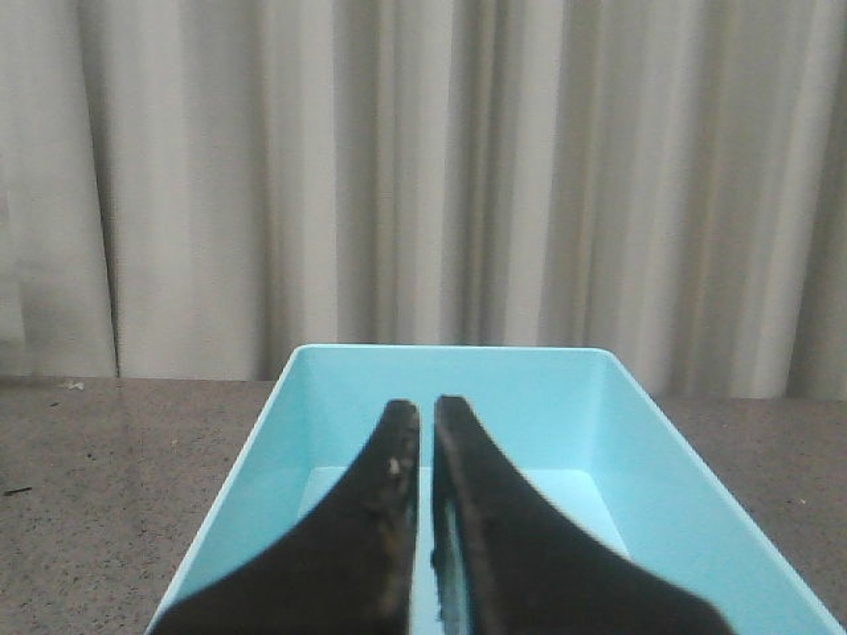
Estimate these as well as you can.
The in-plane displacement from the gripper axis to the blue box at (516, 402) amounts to 7.6 cm right and 18.4 cm down.
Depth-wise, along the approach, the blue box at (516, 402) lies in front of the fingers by 34.1 cm.
